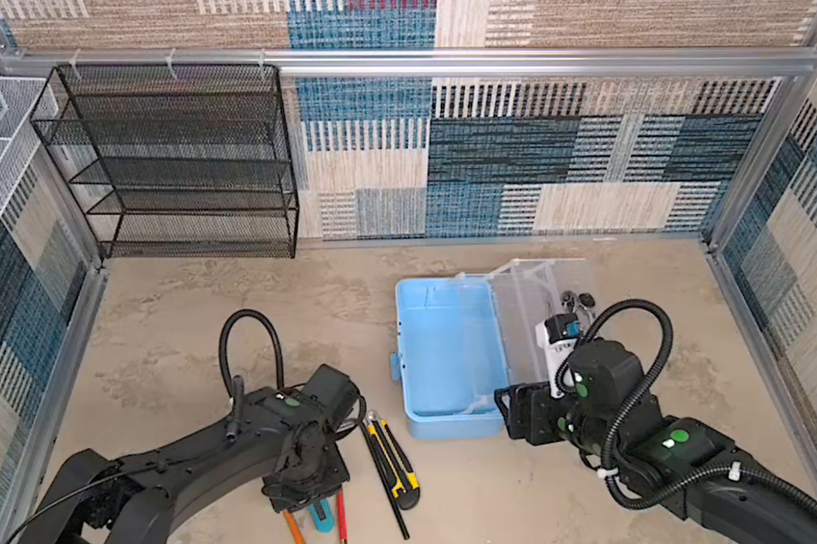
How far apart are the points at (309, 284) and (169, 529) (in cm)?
73.4
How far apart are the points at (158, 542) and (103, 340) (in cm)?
72.2
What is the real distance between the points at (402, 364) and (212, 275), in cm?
43.2
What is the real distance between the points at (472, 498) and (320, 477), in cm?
24.9
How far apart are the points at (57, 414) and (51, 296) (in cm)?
21.5
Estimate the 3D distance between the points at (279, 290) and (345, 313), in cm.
13.3
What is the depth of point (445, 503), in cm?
90.8
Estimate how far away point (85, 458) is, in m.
0.491
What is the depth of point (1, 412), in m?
0.967
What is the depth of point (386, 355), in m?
1.062
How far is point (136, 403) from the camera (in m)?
1.023
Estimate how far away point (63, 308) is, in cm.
116.7
